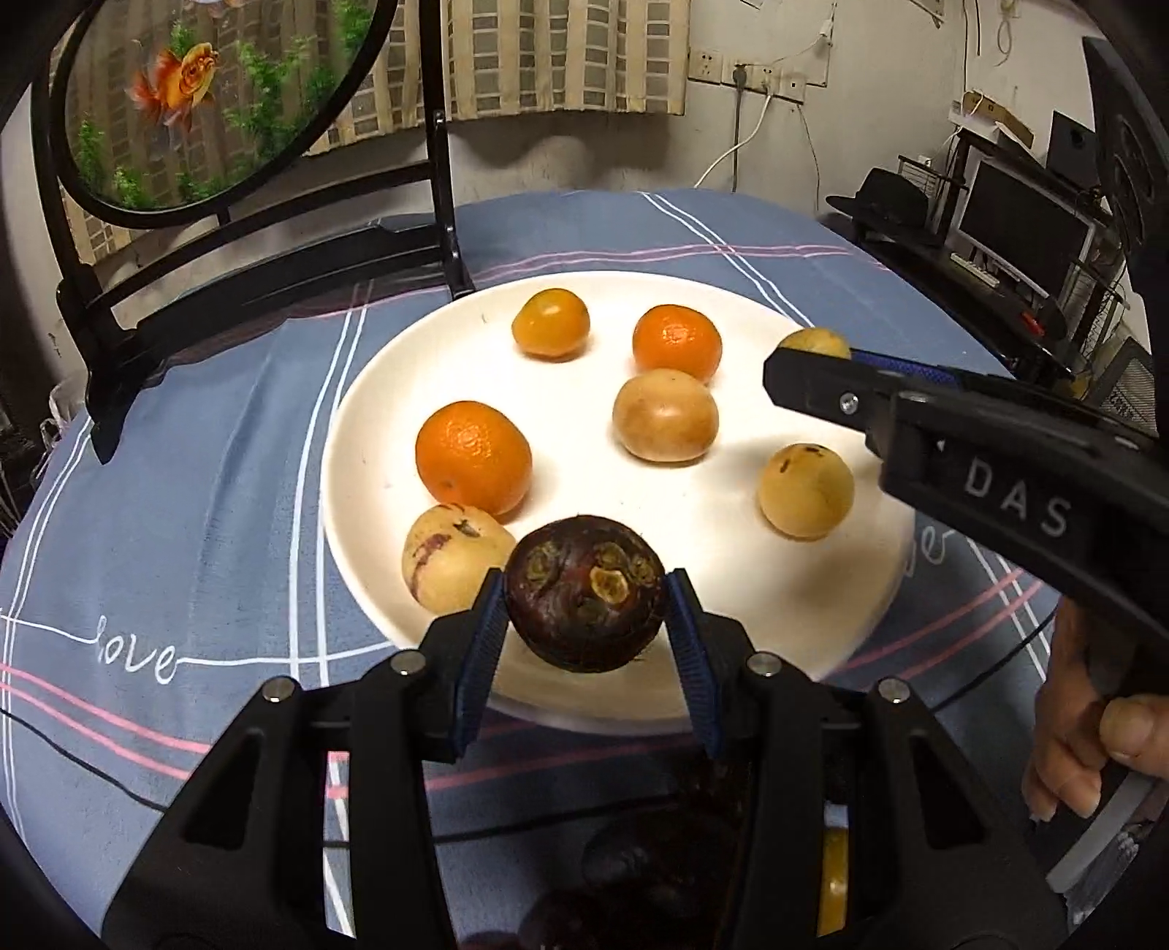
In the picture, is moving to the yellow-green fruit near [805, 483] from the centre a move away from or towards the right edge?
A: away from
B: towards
B
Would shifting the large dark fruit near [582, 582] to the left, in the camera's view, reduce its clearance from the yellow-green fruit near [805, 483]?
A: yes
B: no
B
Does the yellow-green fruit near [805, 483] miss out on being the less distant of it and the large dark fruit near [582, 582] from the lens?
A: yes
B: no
A
